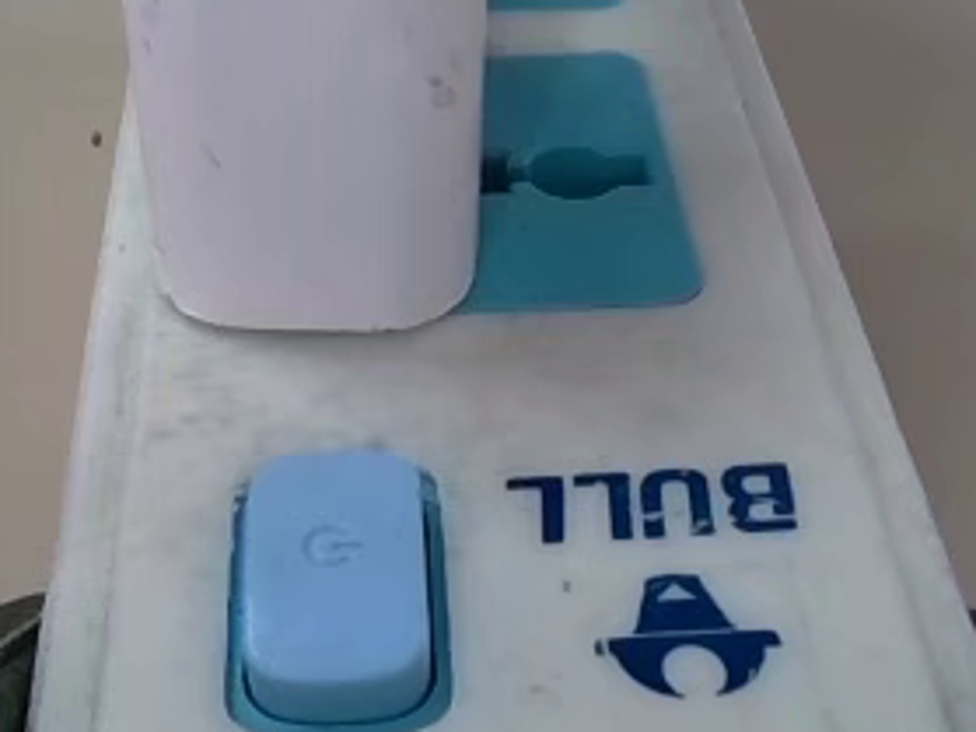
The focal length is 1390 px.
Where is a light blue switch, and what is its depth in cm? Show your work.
Location: (330, 593)
Opposite edges: (232, 591), (442, 591)
Size in pixels = 442 - 232 = 210 px
Real size ≈ 1.2 cm
Distance = focal length × real size / size in pixels = 1390 × 1.2 / 210 = 7.9 cm
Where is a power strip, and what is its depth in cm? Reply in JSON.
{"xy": [750, 691], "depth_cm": 7.6}
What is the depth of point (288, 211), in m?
0.09
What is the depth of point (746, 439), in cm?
8.7
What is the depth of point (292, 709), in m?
0.07
